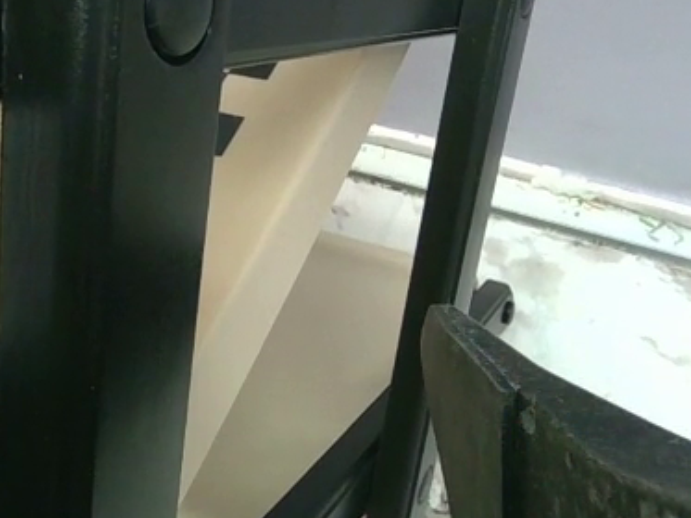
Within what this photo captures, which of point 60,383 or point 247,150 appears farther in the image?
point 247,150

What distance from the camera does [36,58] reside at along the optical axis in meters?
0.071

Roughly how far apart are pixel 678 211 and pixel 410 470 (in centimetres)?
28.0

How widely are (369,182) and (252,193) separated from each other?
0.989ft

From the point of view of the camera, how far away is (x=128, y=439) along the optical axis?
0.293 ft

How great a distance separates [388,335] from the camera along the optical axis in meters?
0.385

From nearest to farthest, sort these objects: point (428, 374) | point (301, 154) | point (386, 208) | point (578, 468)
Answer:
point (578, 468) < point (428, 374) < point (301, 154) < point (386, 208)

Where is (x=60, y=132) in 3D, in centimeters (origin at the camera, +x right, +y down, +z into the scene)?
(-2.7, -1.2, 7.2)

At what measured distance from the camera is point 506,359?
115 millimetres

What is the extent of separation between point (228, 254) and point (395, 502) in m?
0.073

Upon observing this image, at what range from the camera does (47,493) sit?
8.6 cm

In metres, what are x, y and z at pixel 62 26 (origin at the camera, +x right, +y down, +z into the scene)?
(-0.025, -0.021, 0.069)

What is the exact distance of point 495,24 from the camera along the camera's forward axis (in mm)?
151

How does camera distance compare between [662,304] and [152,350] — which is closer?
[152,350]

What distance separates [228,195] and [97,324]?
0.278 ft

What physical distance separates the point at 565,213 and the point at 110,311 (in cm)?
37.3

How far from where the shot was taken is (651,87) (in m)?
0.367

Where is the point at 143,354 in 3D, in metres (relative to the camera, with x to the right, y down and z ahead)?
(-0.022, 0.010, 0.087)

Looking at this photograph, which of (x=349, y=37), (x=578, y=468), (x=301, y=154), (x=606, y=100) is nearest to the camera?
(x=578, y=468)

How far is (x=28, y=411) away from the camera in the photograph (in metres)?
0.084

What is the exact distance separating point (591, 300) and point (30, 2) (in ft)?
1.185

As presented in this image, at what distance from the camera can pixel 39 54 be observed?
7.1 centimetres

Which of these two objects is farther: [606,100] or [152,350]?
[606,100]
